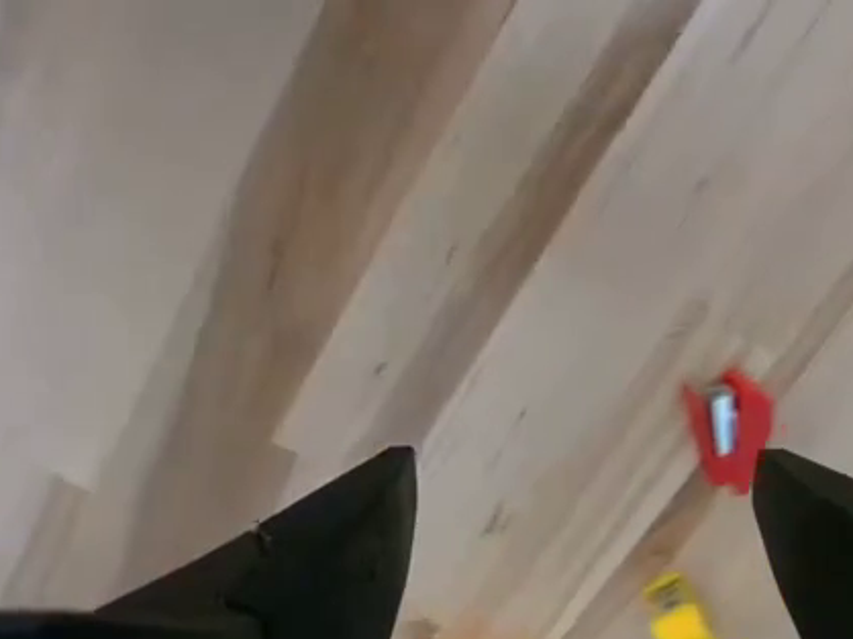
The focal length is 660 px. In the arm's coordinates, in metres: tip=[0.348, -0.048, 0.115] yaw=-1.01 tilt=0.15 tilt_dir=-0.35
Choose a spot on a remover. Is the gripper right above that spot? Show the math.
Remover: pixel (725, 427)
Where the gripper would land: (517, 346)
Error right in the image ~ 0.066 m
Error up in the image ~ -0.026 m
Image right, in the arm's axes = (cos(yaw), sin(yaw)) = (cos(-1.01), sin(-1.01)) = (0.532, -0.847)
Image up, in the arm's axes = (-sin(yaw), cos(yaw)) = (0.847, 0.532)
Move = error right * image right + error up * image up = 0.066 * (0.532, -0.847) + (-0.026) * (0.847, 0.532) = (0.013, -0.070) m
Target = tip + move = (0.348, -0.048) + (0.013, -0.070) = (0.361, -0.118) m
Length of the move = sqrt(0.013**2 + (-0.070)**2) = 0.071 m
Lined up (within 0.02 m)? 0.071 >= 0.02, so no
